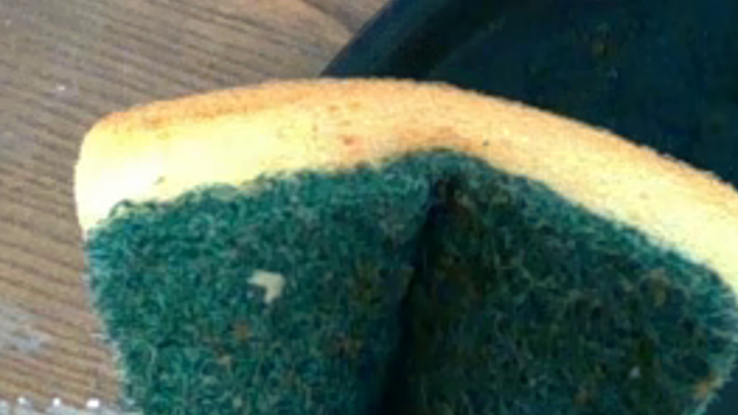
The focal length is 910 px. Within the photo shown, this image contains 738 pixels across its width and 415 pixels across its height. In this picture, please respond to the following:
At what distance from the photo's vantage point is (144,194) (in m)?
0.063

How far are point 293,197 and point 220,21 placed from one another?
190mm

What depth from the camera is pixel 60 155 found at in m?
0.236

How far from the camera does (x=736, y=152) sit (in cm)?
24.6

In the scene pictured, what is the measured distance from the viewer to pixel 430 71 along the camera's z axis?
9.45 inches

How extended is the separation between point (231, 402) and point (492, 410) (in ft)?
0.064

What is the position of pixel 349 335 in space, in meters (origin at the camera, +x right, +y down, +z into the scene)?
(-0.001, 0.010, 0.068)

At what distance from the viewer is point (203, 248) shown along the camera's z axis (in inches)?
2.50

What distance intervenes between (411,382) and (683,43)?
0.669 feet

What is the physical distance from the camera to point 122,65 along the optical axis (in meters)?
0.242

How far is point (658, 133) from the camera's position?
245 mm

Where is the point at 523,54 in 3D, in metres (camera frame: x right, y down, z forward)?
(0.040, -0.039, 0.245)

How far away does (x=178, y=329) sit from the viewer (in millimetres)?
64

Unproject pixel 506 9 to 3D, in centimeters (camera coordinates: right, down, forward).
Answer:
(3.5, -5.0, 24.5)

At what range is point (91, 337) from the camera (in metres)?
0.226
